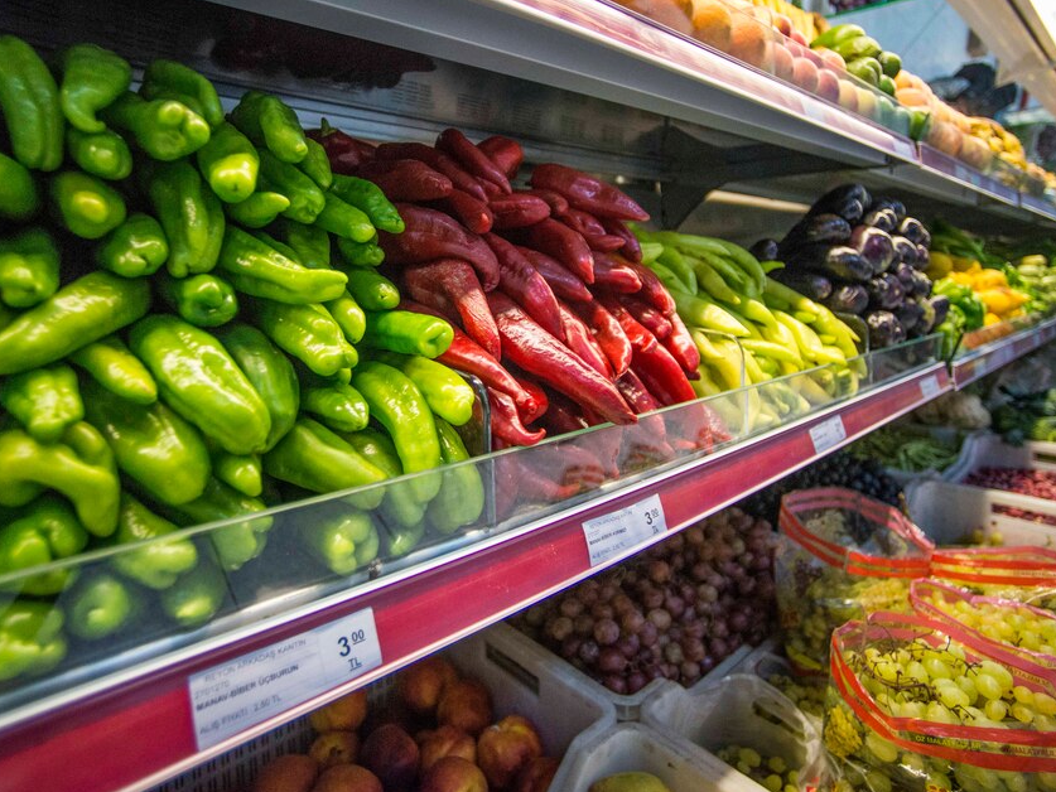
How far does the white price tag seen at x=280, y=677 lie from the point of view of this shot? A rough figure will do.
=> 401 mm.
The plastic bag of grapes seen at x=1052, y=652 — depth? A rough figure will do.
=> 742 mm.
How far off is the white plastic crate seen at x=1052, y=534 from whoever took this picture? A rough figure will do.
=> 1264 mm.
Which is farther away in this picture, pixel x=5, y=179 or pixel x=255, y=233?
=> Pixel x=255, y=233.
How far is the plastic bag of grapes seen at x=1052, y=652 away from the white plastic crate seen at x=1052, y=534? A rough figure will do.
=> 624 mm.
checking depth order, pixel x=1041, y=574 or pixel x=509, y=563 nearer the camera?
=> Pixel x=509, y=563.
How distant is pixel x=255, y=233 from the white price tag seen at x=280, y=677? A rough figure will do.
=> 243 mm.
